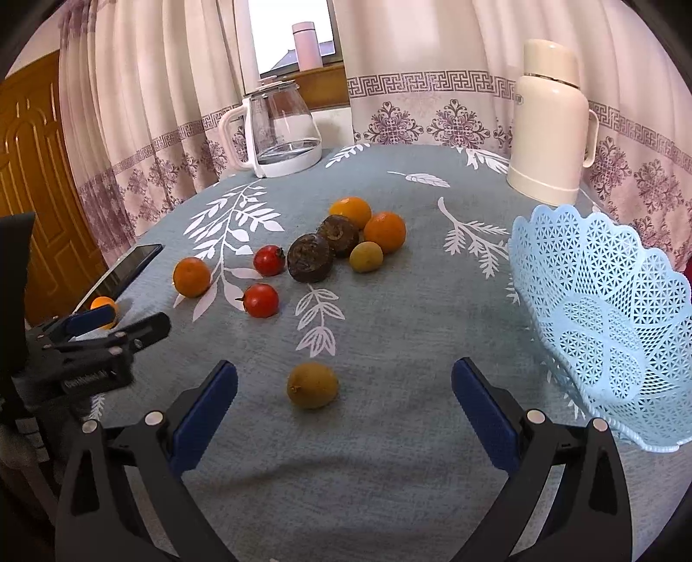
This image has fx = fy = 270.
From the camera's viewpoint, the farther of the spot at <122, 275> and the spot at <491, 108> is the spot at <491, 108>.
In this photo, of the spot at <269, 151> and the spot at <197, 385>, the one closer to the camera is the spot at <197, 385>.
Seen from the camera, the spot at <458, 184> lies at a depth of thirty-three centimetres.
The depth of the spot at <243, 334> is nineteen centimetres.
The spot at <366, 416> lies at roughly thirteen centimetres from the camera.
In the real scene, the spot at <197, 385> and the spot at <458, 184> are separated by thirty-eight centimetres, point to point.
